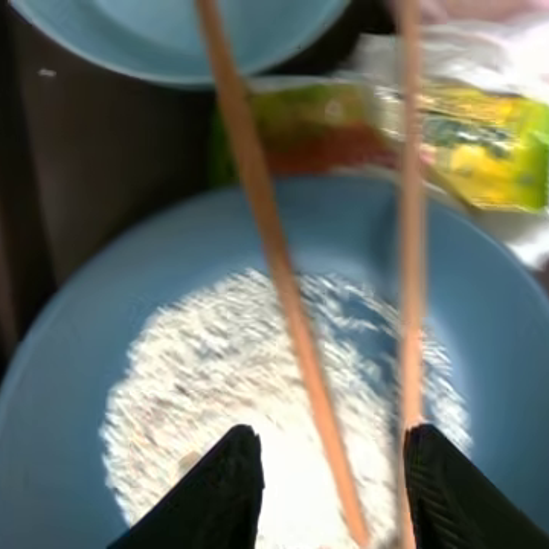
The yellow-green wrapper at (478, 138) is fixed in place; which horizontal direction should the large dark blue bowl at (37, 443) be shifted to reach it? right
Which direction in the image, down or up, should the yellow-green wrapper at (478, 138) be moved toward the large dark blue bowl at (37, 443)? down
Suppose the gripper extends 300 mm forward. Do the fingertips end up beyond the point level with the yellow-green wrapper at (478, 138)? yes
